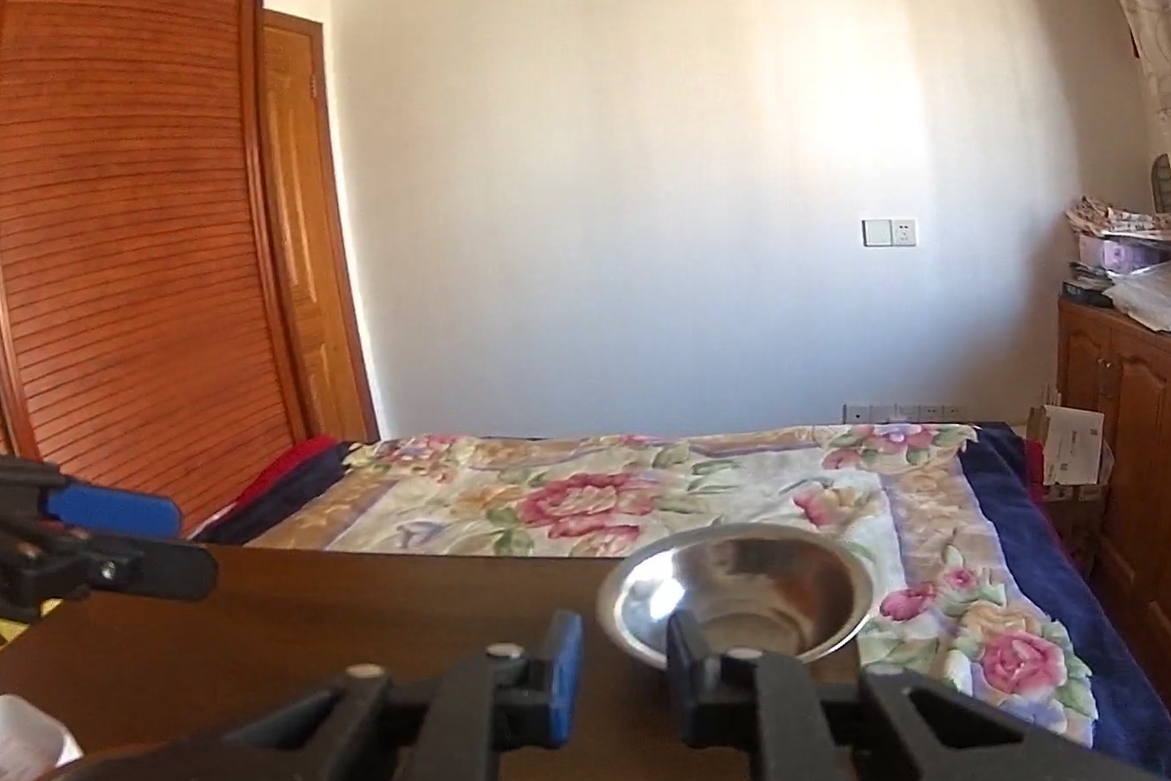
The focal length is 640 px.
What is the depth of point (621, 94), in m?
1.813
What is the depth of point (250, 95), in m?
1.081
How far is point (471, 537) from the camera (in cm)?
110.3
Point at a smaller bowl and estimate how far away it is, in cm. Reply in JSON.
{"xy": [775, 588], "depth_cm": 32.6}
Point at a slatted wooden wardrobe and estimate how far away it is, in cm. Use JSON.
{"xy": [111, 314], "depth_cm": 85.0}
